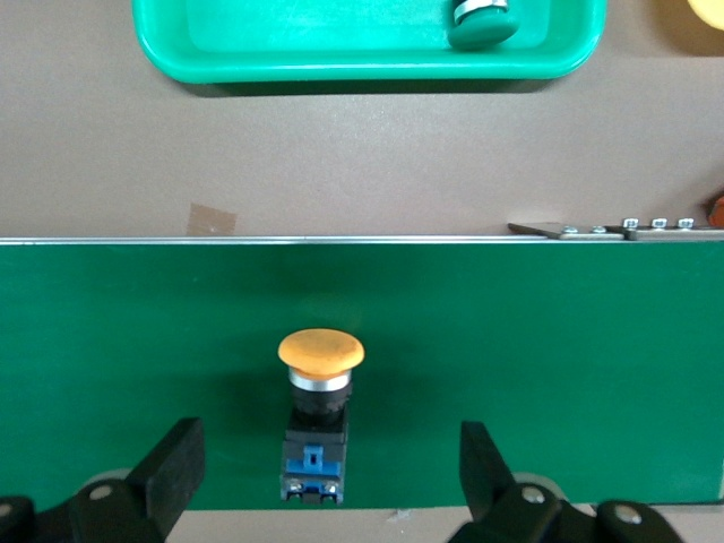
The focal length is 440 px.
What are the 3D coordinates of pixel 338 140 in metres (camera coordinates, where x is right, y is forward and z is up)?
(-0.016, 0.270, 0.082)

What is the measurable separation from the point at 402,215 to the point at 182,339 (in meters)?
0.148

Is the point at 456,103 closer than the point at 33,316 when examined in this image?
No

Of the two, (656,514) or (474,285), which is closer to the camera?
(656,514)

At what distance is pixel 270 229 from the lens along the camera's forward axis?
0.918 ft

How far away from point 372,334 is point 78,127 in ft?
0.723

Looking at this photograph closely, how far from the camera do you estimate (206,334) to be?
0.220 meters

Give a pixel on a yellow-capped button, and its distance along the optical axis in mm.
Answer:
[322, 354], 192 mm

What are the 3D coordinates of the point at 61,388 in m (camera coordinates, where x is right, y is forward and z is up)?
(-0.157, 0.225, -0.060)

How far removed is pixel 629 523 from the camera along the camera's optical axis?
0.303ft

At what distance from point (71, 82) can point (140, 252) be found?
13.4cm

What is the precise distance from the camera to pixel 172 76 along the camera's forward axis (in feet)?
0.784

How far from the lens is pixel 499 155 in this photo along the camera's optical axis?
273 millimetres

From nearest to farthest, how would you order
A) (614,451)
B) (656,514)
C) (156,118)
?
(656,514) → (614,451) → (156,118)

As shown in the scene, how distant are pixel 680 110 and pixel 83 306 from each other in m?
0.359

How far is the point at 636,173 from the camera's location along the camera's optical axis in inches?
10.86

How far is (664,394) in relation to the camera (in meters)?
0.231

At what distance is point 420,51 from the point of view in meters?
0.247
